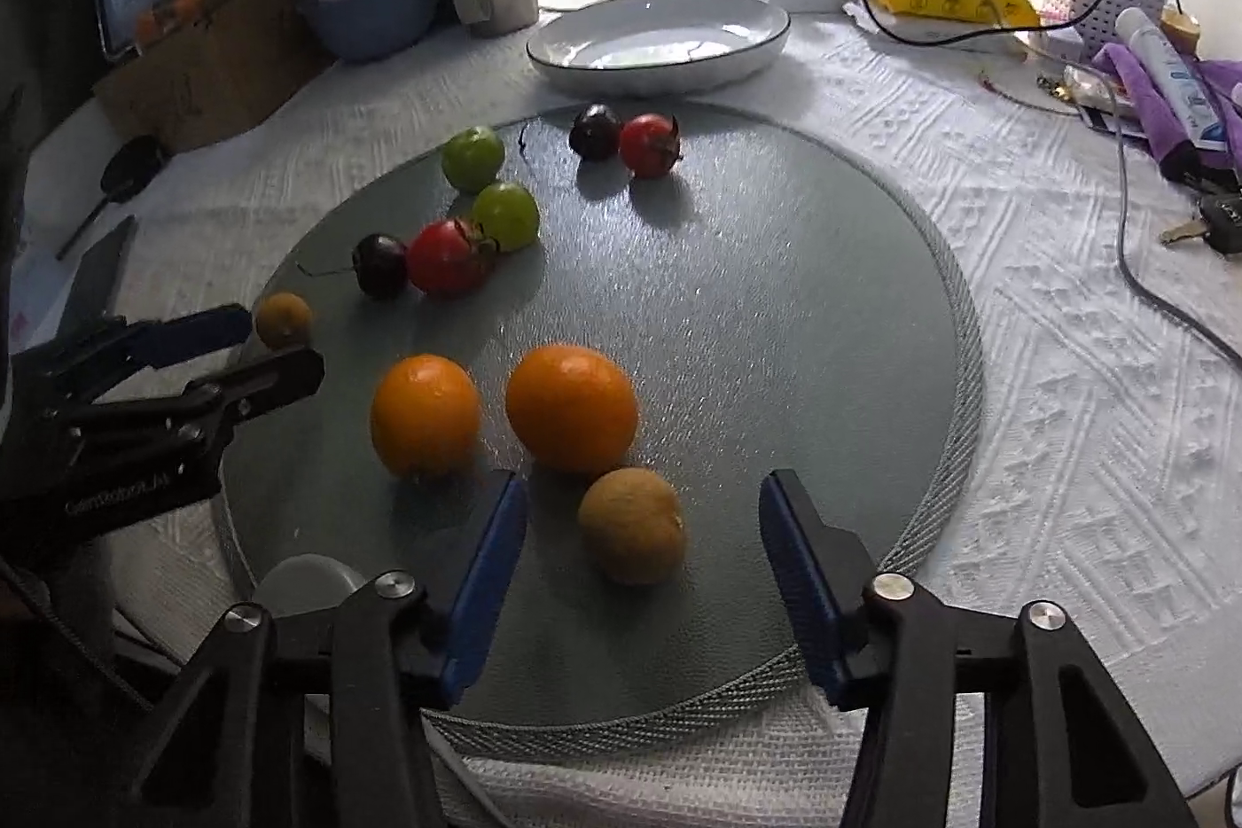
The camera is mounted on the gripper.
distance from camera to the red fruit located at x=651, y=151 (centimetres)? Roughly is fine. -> 22 centimetres
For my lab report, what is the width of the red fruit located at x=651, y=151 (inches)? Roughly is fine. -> 1 inch
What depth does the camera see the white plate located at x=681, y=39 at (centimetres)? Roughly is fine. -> 36 centimetres
